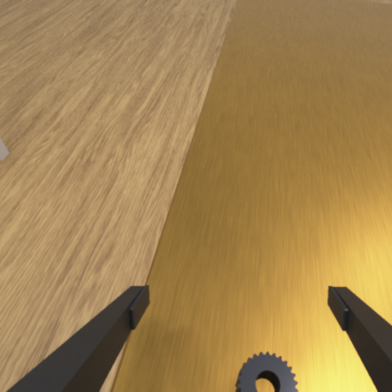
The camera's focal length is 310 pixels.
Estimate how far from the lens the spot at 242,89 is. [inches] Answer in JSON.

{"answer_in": 13.6}

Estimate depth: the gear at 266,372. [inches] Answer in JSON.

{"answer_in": 5.8}

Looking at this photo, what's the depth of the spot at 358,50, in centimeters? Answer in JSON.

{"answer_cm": 42.1}

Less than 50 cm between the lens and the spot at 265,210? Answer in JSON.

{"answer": true}

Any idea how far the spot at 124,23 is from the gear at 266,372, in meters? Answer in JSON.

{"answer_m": 2.565}

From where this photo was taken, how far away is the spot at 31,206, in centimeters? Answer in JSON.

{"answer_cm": 116.5}

